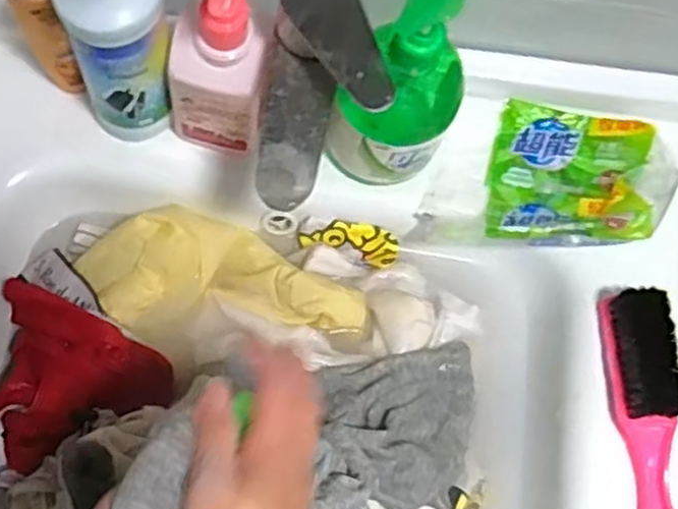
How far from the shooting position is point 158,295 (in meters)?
0.538

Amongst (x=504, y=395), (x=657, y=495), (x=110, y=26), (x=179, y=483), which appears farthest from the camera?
(x=504, y=395)

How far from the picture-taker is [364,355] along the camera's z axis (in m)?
0.556

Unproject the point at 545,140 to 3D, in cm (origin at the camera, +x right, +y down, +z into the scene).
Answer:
(14.8, -8.0, 58.2)

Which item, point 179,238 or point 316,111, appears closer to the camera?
point 316,111

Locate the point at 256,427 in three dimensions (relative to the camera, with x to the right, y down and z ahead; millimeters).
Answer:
(-40, 83, 334)

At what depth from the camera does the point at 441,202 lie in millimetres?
560

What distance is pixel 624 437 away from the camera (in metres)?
0.501

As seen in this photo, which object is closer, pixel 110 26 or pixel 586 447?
pixel 110 26

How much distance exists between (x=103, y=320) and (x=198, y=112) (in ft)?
0.539

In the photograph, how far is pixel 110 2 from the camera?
42.3 centimetres

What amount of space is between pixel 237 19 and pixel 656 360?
1.134 ft

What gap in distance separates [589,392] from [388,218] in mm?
189

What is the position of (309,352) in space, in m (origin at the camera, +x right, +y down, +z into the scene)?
(-0.023, 0.075, 0.541)

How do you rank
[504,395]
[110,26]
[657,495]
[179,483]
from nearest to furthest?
[179,483], [110,26], [657,495], [504,395]

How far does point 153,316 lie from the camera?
1.766 ft

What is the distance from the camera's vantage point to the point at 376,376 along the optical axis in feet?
1.745

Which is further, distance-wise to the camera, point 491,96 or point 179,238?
point 491,96

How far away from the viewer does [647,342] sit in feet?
1.670

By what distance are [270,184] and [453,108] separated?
0.486 ft

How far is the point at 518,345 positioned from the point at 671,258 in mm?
117

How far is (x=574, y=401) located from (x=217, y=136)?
12.39 inches

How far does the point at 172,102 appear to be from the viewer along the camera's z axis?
0.499m
